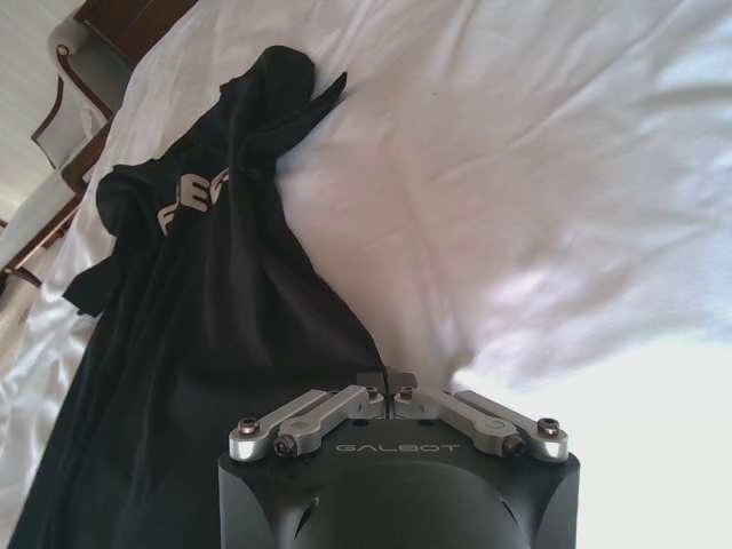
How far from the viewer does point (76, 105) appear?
3244mm

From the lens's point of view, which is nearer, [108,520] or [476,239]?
[476,239]

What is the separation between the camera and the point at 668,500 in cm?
17.3

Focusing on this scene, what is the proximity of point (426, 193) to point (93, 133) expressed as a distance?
10.744 feet

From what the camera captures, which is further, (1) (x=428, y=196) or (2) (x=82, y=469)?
(2) (x=82, y=469)

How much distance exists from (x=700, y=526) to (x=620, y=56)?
0.810ft

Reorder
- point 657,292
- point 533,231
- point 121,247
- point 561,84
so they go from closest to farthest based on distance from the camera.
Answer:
1. point 657,292
2. point 533,231
3. point 561,84
4. point 121,247

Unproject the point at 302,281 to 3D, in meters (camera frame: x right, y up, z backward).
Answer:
(-0.043, -0.003, -0.335)

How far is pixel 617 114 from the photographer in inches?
9.82

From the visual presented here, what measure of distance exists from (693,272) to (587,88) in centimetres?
13.5

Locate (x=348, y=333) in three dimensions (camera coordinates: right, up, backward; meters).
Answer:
(-0.007, -0.035, -0.283)

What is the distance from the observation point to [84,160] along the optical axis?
1730 mm

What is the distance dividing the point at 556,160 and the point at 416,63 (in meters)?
0.19

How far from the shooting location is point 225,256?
410 mm

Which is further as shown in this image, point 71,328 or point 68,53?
point 68,53

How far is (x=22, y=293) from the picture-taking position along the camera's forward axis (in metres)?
3.82

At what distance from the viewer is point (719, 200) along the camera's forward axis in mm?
201

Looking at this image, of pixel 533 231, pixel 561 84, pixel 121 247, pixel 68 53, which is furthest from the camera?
pixel 68 53

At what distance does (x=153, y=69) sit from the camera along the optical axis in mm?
1294

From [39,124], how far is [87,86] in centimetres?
113.6

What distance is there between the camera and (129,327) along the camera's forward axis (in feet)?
1.41

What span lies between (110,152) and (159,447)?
1.00 metres

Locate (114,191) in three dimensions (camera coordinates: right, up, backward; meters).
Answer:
(-0.349, 0.124, -0.635)
